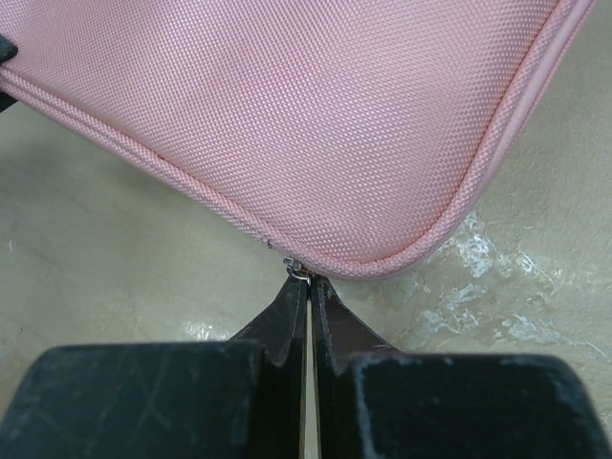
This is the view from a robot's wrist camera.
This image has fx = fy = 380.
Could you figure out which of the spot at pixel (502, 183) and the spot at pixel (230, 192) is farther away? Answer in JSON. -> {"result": "spot at pixel (502, 183)"}
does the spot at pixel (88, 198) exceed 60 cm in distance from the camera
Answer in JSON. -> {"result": false}
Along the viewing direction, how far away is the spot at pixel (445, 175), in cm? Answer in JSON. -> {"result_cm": 10.9}
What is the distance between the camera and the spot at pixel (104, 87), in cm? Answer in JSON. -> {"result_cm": 13.8}
